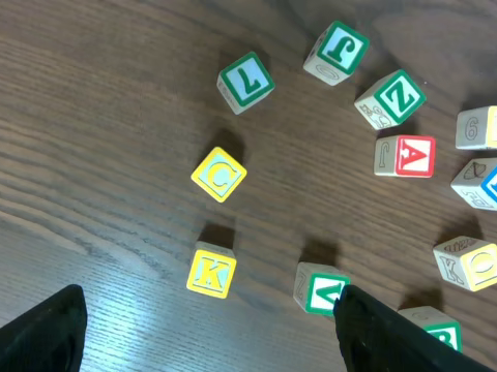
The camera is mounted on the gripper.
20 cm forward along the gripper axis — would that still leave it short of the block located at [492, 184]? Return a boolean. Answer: False
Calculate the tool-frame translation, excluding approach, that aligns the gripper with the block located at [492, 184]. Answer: Right by 21.2 cm and down by 3.6 cm
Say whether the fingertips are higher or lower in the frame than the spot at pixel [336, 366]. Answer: Higher
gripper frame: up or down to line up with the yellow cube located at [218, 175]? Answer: Down
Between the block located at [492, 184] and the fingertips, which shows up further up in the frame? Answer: The block located at [492, 184]
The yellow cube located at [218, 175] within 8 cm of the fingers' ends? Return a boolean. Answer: False
